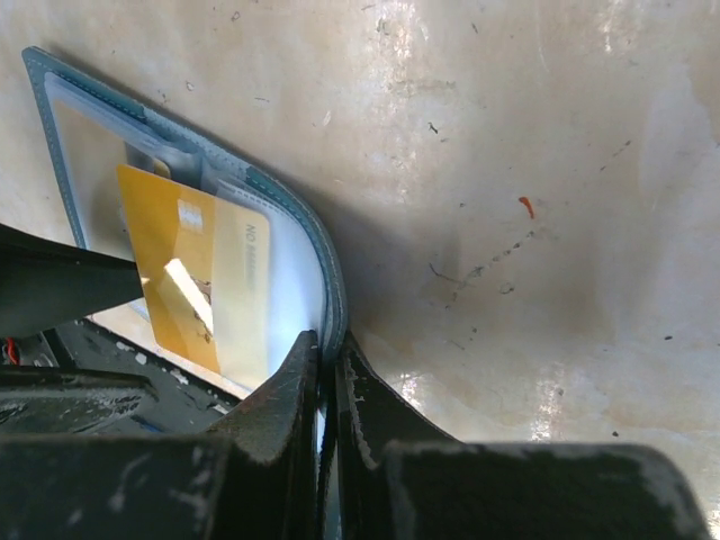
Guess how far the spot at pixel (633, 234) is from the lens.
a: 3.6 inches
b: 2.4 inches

a

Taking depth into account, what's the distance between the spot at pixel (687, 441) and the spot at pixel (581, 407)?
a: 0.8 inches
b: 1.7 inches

a

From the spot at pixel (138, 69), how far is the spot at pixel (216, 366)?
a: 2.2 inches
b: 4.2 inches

b

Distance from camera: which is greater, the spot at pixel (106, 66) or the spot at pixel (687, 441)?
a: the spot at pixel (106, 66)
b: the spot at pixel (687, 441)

a

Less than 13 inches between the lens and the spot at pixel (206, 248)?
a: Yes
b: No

a

